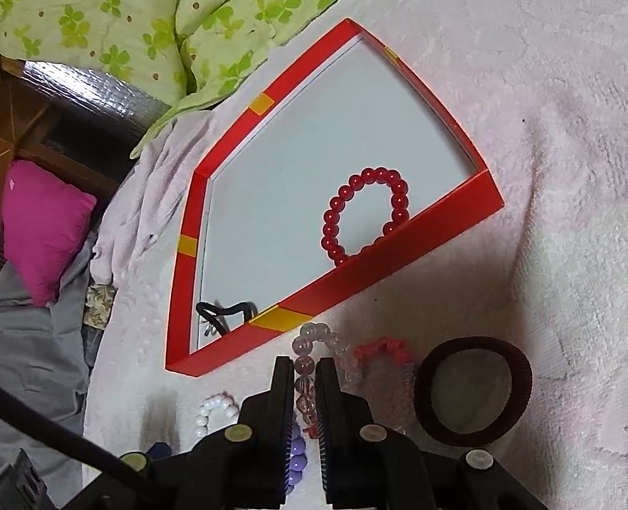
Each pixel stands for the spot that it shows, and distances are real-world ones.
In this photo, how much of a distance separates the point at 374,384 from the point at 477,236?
86mm

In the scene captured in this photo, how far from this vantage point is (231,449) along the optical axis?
68 millimetres

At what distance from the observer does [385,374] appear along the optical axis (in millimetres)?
152

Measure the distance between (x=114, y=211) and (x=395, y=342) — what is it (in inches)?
29.26

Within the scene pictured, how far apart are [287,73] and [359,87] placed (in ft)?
0.36

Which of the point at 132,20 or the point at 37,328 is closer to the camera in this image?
the point at 132,20

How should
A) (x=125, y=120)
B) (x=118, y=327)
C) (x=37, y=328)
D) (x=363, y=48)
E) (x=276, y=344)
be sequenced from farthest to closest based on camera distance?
(x=125, y=120), (x=37, y=328), (x=118, y=327), (x=363, y=48), (x=276, y=344)

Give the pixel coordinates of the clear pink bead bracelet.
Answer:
[322,347]

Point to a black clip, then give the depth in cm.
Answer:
(225, 313), 25.7 cm

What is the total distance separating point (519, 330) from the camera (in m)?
0.12

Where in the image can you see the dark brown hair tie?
[473, 391]

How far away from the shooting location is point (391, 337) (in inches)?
6.25

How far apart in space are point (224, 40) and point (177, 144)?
0.29 metres

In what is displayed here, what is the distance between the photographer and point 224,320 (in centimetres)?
26.1

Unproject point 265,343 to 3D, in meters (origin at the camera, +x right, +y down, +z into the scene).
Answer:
(-0.032, 0.059, 0.221)

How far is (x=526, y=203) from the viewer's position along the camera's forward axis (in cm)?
13.8

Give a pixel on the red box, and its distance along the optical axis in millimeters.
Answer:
(412, 252), 161 millimeters

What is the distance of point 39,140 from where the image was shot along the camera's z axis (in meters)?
0.76

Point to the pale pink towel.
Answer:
[602, 219]

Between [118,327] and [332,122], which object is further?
[118,327]

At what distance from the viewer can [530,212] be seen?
0.14m

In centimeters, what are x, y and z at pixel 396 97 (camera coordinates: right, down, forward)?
(6.0, -11.4, 22.4)

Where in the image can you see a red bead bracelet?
[367,213]
